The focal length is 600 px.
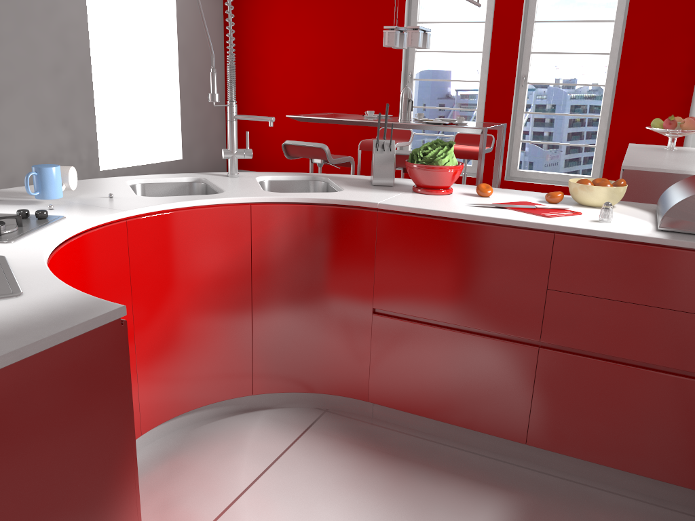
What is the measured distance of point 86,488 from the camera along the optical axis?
1072mm

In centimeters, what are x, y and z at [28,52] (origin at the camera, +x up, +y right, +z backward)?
(188, -288, -543)

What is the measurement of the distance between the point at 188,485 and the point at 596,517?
51.4 inches

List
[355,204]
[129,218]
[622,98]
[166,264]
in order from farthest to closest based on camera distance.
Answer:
[622,98] → [355,204] → [166,264] → [129,218]

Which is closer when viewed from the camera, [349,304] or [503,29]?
[349,304]

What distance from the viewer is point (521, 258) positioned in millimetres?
1945

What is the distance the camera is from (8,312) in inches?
40.8

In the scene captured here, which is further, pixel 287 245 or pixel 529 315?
pixel 287 245

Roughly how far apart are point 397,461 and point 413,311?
1.76 feet

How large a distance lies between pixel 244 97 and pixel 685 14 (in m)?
5.08

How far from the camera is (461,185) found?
256cm

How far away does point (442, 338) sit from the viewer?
2.14 m

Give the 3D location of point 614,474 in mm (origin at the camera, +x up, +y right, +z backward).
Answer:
(-725, 904, -2038)

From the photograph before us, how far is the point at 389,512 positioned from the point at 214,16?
282 inches

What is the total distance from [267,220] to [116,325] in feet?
3.73

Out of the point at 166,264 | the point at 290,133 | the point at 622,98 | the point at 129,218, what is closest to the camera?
the point at 129,218

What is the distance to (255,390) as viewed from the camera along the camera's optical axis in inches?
92.8

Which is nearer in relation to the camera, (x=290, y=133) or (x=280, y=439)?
(x=280, y=439)

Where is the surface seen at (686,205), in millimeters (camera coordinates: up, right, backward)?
(162, 1007, -1788)

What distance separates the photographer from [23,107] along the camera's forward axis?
5.47 m

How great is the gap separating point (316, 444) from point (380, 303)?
0.57m

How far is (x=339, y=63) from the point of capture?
286 inches

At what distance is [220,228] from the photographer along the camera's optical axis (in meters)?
2.12
